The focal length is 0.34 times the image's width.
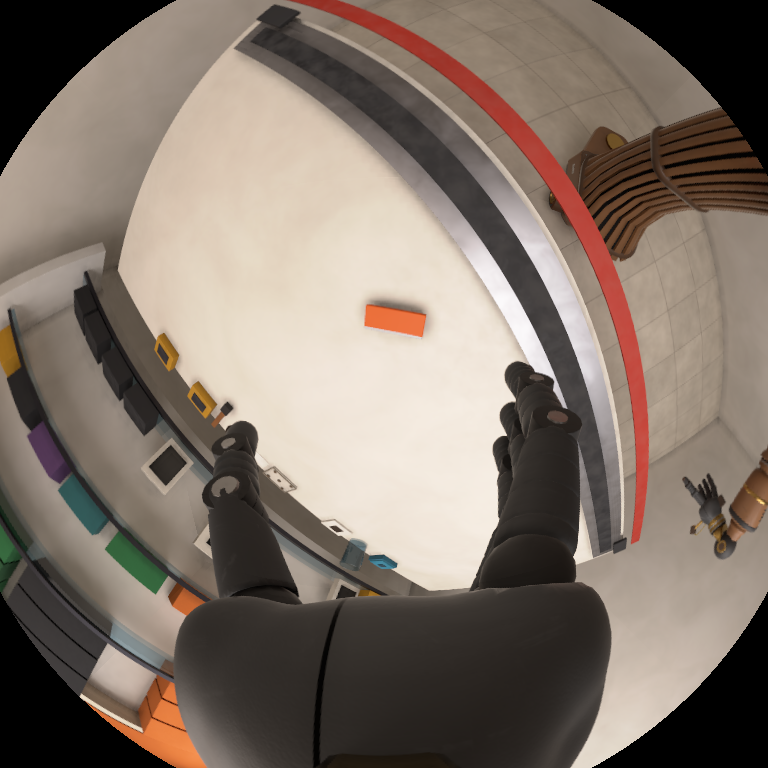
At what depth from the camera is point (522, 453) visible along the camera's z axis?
0.213 ft

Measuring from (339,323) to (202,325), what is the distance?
492 mm

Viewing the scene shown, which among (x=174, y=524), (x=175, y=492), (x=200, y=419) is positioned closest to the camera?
(x=174, y=524)

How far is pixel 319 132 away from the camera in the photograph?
353 millimetres

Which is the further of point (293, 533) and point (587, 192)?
point (293, 533)

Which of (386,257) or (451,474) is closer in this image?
(386,257)

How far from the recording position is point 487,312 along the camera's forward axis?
476 mm

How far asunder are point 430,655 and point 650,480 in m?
2.643

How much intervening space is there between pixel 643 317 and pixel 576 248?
2.018ft

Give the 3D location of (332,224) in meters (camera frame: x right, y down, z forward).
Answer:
(-0.104, -0.324, 0.460)

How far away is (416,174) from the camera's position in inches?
14.13

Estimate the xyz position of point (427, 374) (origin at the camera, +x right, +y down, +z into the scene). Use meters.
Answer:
(0.097, -0.021, 0.579)

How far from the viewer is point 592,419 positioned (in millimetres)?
487

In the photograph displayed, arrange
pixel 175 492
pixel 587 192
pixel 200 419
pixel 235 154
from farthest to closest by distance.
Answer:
pixel 200 419, pixel 175 492, pixel 587 192, pixel 235 154

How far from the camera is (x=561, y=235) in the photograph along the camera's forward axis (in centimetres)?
94.4

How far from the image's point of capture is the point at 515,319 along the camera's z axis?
17.61 inches

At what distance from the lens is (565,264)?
0.382 m

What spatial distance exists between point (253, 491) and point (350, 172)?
0.550 meters

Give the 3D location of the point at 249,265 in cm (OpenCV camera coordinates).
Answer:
(-33.2, -29.3, 54.7)

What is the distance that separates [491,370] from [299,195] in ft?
1.838

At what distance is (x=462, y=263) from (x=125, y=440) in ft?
4.963

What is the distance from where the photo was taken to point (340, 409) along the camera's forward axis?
0.696 meters

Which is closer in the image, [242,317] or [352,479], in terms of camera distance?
[242,317]
